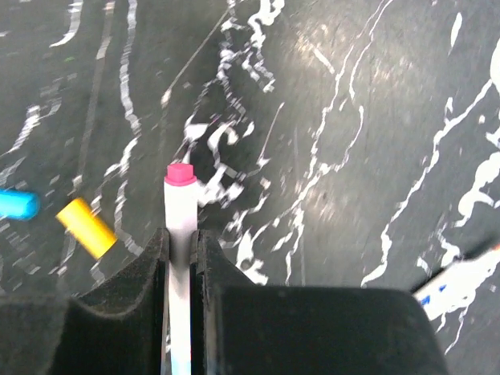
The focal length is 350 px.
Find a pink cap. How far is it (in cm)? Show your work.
Location: (180, 177)
Edge pixels: (166, 174), (193, 174)
Size in pixels = 193 - 166 = 27 px
Real size: about 1.1 cm
Depth = focal length * real size / size in pixels = 350 * 1.1 / 27 = 14.3 cm
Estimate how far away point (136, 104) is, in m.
0.157
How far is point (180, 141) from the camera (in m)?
0.161
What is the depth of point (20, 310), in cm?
3.2
